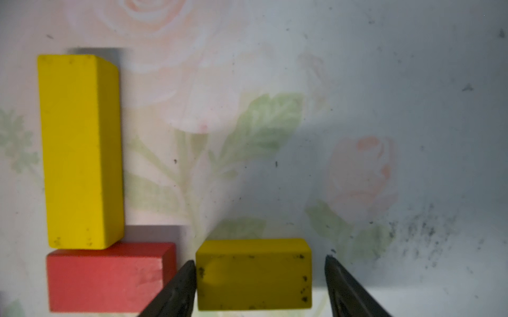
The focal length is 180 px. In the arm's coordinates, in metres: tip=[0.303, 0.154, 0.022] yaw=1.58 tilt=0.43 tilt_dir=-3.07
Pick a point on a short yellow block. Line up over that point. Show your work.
Short yellow block: pixel (254, 274)
Where the gripper would land: (255, 264)
Gap right in the image ≈ -0.001 m
Gap up in the image ≈ -0.001 m
Image right, in the arm's axes = (cos(yaw), sin(yaw)) = (cos(1.58), sin(1.58)) = (-0.009, 1.000)
Image up, in the arm's axes = (-sin(yaw), cos(yaw)) = (-1.000, -0.009)
Move = gap right · image right + gap up · image up = -0.001 · (-0.009, 1.000) + (-0.001) · (-1.000, -0.009) = (0.001, -0.001) m
Target = tip + move = (0.303, 0.154) + (0.001, -0.001) = (0.304, 0.153) m
Distance to move = √(0.001² + (-0.001)²) = 0.001 m
Lined up to begin with (within 0.02 m)? 0.001 < 0.02, so yes
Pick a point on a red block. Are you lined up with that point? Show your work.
Red block: pixel (107, 277)
Where the gripper would land: (255, 264)
Gap right in the image ≈ -0.077 m
Gap up in the image ≈ -0.005 m
Image right, in the arm's axes = (cos(yaw), sin(yaw)) = (cos(1.58), sin(1.58)) = (-0.009, 1.000)
Image up, in the arm's axes = (-sin(yaw), cos(yaw)) = (-1.000, -0.009)
Move = gap right · image right + gap up · image up = -0.077 · (-0.009, 1.000) + (-0.005) · (-1.000, -0.009) = (0.006, -0.077) m
Target = tip + move = (0.303, 0.154) + (0.006, -0.077) = (0.309, 0.077) m
Distance to move = √(0.006² + (-0.077)²) = 0.077 m
Lined up (within 0.02 m)? 0.077 ≥ 0.02, so no
